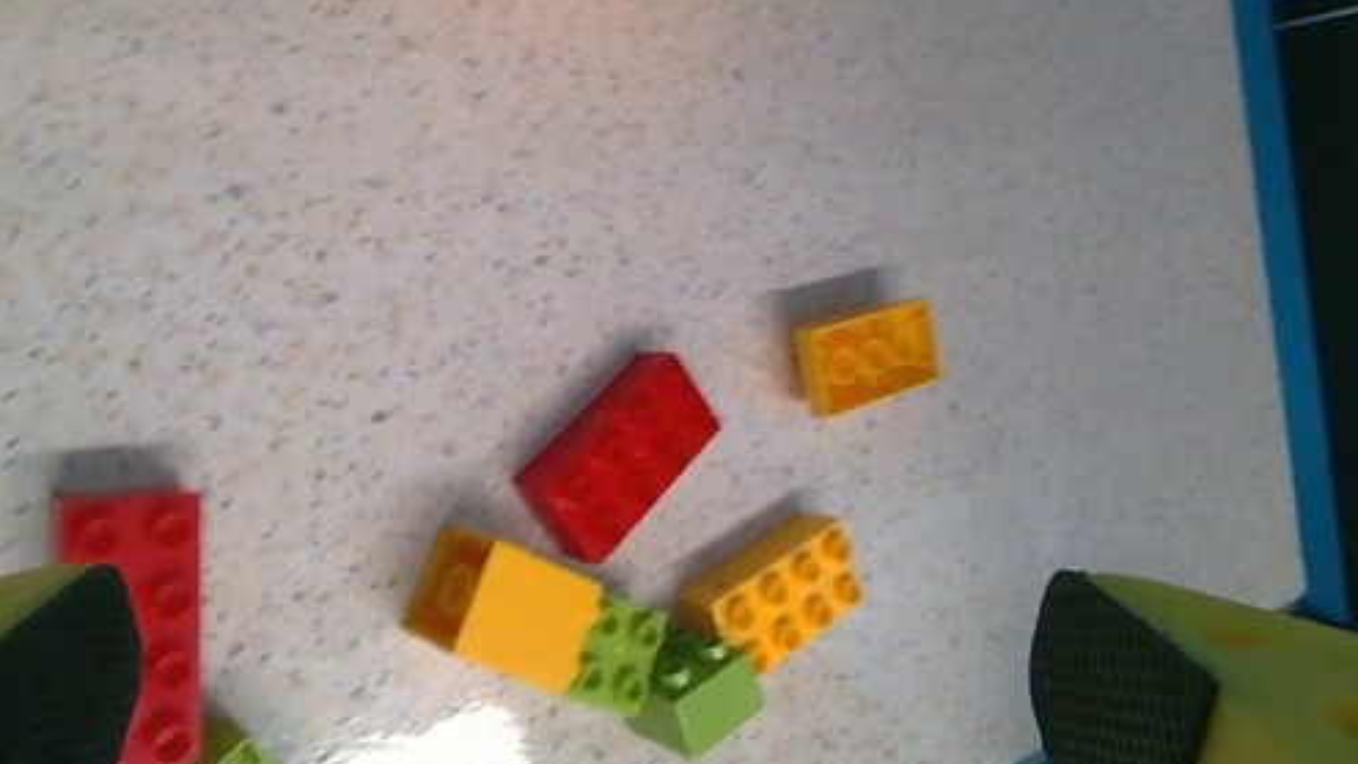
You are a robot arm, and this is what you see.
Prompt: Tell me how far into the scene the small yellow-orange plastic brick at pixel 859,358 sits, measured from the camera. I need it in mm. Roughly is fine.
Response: 383 millimeters

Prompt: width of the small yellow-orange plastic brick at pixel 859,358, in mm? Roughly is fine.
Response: 31 millimeters

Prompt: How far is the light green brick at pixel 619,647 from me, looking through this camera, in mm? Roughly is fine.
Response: 318 millimeters

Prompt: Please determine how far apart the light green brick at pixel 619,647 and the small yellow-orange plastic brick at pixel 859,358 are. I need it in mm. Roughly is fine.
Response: 135 millimeters

